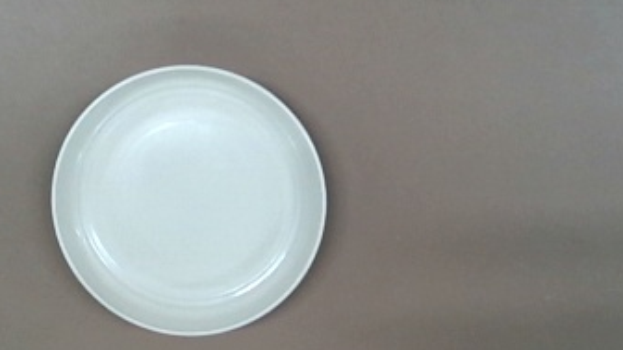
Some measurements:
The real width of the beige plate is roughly 0.200 metres.
